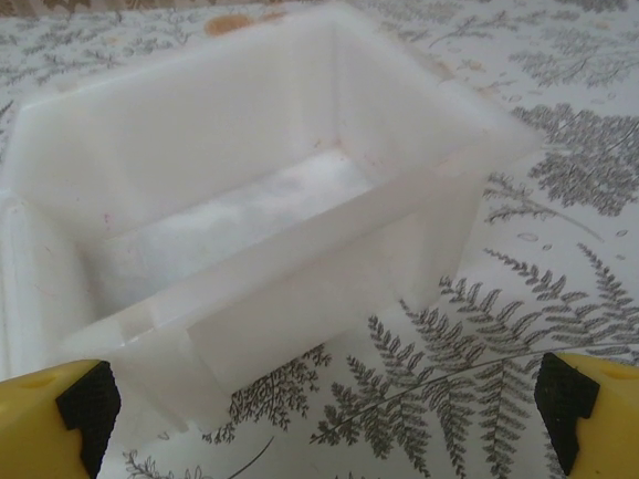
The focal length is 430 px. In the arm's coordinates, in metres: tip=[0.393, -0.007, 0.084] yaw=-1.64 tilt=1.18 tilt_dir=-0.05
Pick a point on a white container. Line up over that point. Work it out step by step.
White container: pixel (209, 207)
Where the gripper would land: (337, 459)
Error right in the image ≈ -0.061 m
Error up in the image ≈ 0.118 m
Image right, in the arm's axes = (cos(yaw), sin(yaw)) = (cos(-1.64), sin(-1.64)) = (-0.069, -0.998)
Image up, in the arm's axes = (-sin(yaw), cos(yaw)) = (0.998, -0.069)
Move = error right × image right + error up × image up = -0.061 × (-0.069, -0.998) + 0.118 × (0.998, -0.069) = (0.122, 0.053) m
Goal = tip + move = (0.393, -0.007) + (0.122, 0.053) = (0.515, 0.046) m
Length of the move = √(0.122² + 0.053²) = 0.133 m
Lined up to begin with (within 0.02 m)? 0.133 ≥ 0.02, so no
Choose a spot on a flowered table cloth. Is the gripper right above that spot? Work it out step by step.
Flowered table cloth: pixel (418, 393)
Where the gripper would land: (337, 459)
Error right in the image ≈ 0.032 m
Error up in the image ≈ 0.021 m
Image right, in the arm's axes = (cos(yaw), sin(yaw)) = (cos(-1.64), sin(-1.64)) = (-0.069, -0.998)
Image up, in the arm's axes = (-sin(yaw), cos(yaw)) = (0.998, -0.069)
Move = error right × image right + error up × image up = 0.032 × (-0.069, -0.998) + 0.021 × (0.998, -0.069) = (0.019, -0.033) m
Goal = tip + move = (0.393, -0.007) + (0.019, -0.033) = (0.412, -0.040) m
Length of the move = √(0.019² + (-0.033)²) = 0.038 m
Lined up (within 0.02 m)? 0.038 ≥ 0.02, so no
